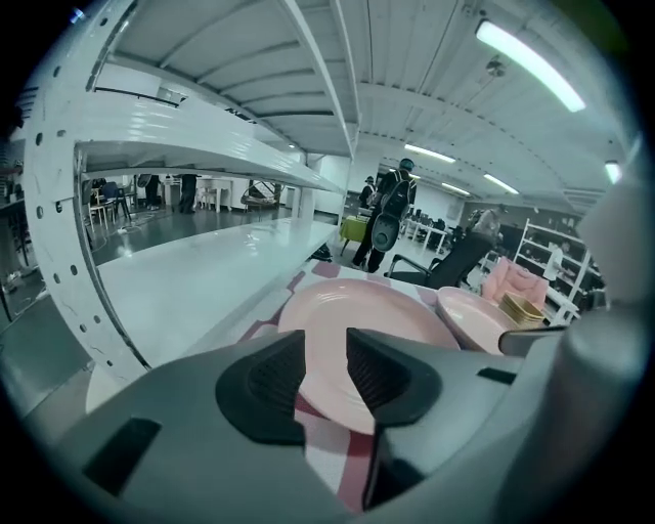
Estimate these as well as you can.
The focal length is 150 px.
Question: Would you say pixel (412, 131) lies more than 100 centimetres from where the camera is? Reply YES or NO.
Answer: YES

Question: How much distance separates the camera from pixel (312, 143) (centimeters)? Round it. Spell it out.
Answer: One hundred twenty-nine centimetres

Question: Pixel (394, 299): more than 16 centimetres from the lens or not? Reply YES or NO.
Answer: YES

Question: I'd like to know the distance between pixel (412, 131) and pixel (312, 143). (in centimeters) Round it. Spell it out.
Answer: Three hundred six centimetres

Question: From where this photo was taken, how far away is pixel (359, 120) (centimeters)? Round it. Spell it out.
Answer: One hundred thirty-two centimetres

